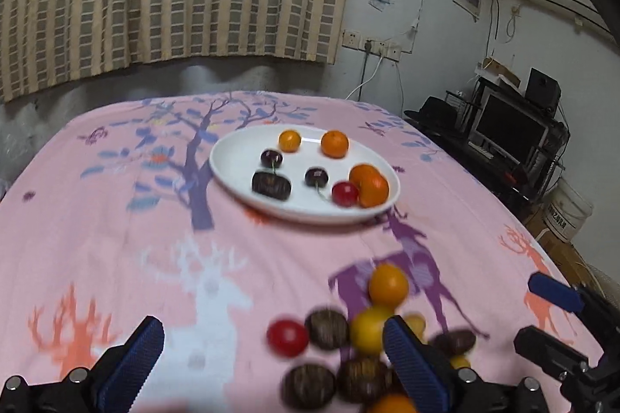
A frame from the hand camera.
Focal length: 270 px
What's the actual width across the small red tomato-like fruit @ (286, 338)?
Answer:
2.9 centimetres
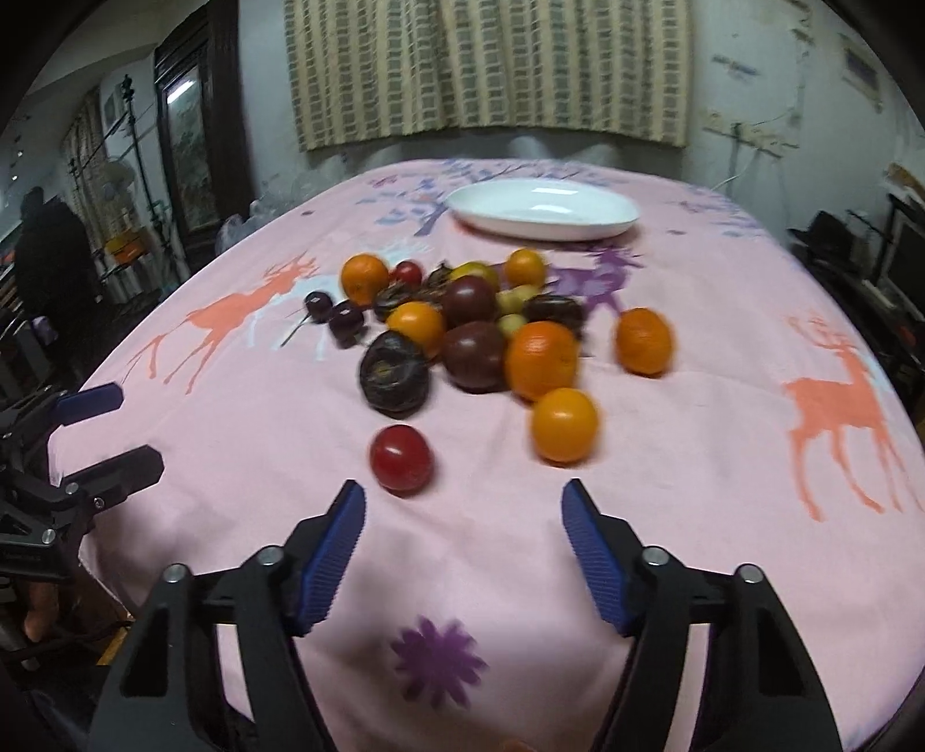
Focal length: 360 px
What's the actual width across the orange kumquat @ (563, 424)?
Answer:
3.3 centimetres
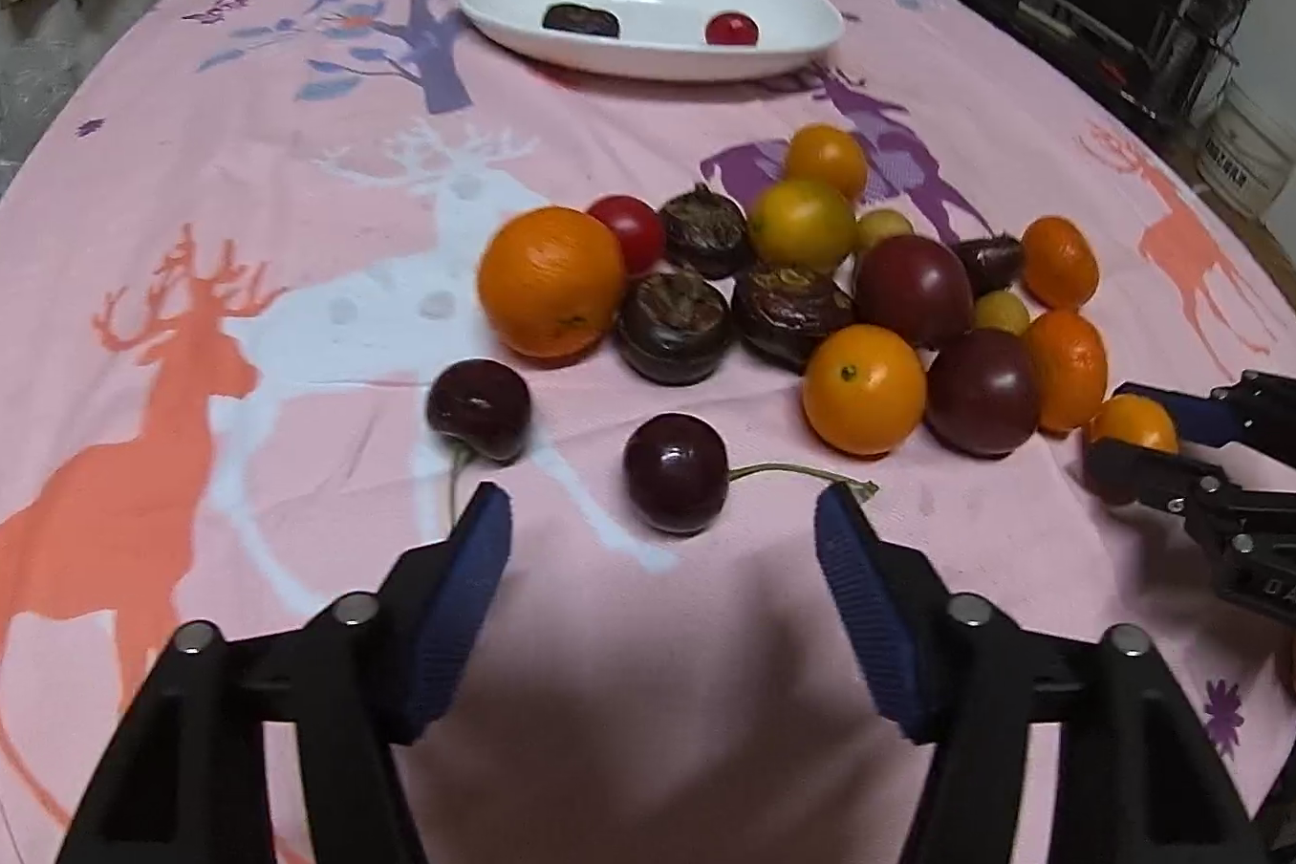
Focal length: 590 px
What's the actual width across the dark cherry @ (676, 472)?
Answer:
2.7 centimetres
